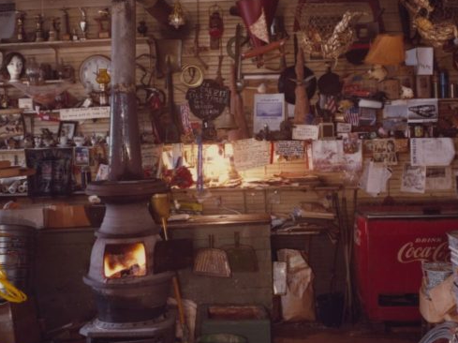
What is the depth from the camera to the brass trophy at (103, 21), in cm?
702.7
